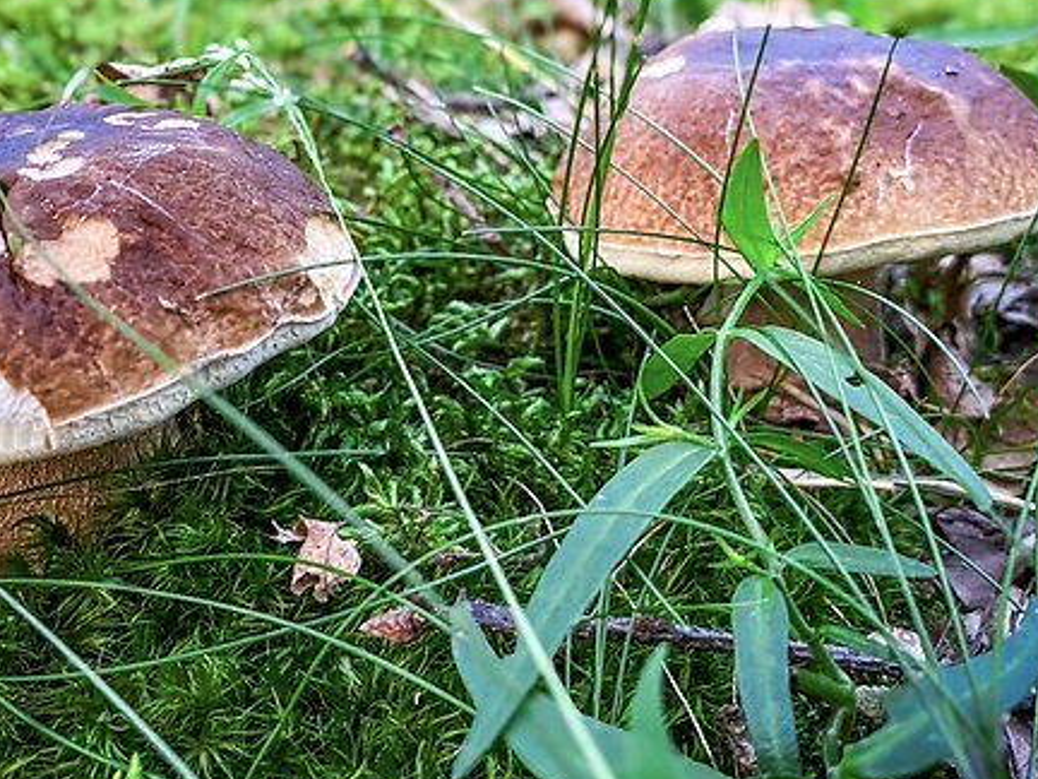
Input: Jaw opening for the brown fallen leaf at x=320, y=556?
Output: 1.8 cm.
